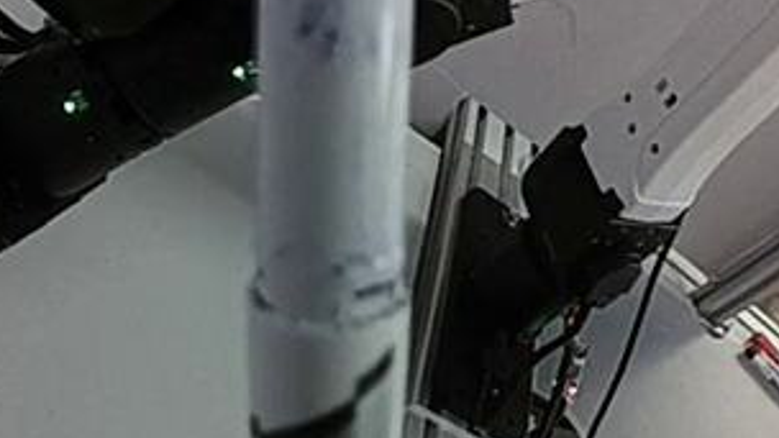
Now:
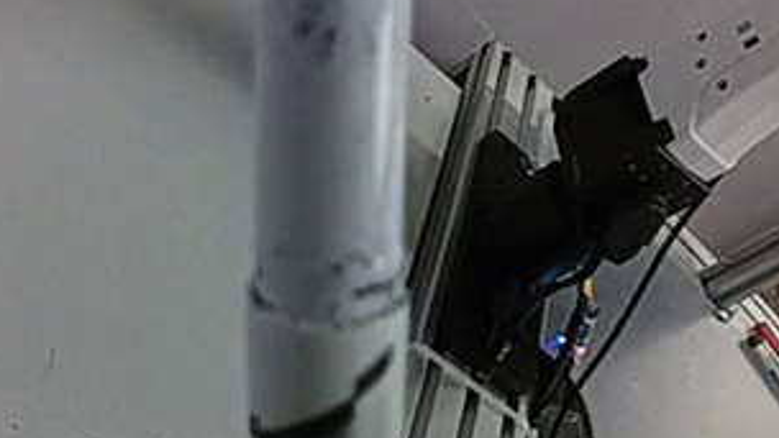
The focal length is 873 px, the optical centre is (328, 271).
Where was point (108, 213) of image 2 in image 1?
[116, 321]
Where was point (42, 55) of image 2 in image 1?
hidden
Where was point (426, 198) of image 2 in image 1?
[413, 262]
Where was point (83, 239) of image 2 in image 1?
[95, 347]
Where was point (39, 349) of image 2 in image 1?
out of view
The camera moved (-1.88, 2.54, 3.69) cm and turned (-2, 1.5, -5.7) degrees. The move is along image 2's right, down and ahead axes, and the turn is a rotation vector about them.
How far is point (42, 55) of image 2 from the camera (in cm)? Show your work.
Match in image 1: hidden, so can't triangulate
Depth by eye: about 40.8 cm
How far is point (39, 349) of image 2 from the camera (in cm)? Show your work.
Match in image 1: out of view, so can't triangulate
Depth by eye: about 34.2 cm
